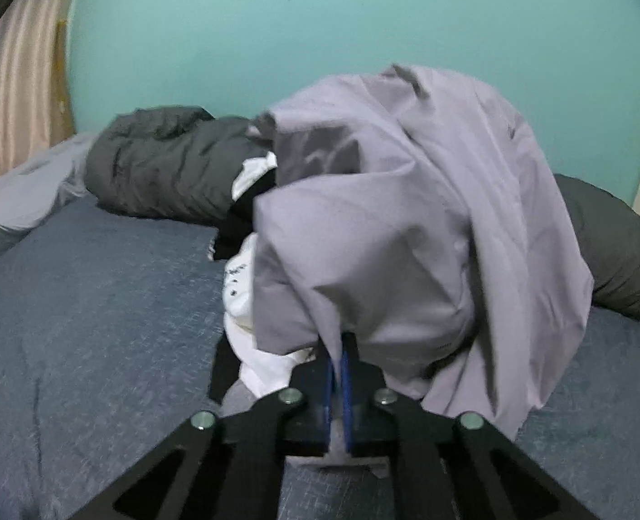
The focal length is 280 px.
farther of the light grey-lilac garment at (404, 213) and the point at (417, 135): The point at (417, 135)
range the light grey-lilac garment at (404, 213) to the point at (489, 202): 0.075 m
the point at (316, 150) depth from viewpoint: 0.151 m
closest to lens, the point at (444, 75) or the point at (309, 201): The point at (309, 201)
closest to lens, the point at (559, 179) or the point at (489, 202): The point at (489, 202)
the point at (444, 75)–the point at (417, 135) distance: 0.121 m
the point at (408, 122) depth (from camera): 0.172 m
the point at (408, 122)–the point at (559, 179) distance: 0.675 m
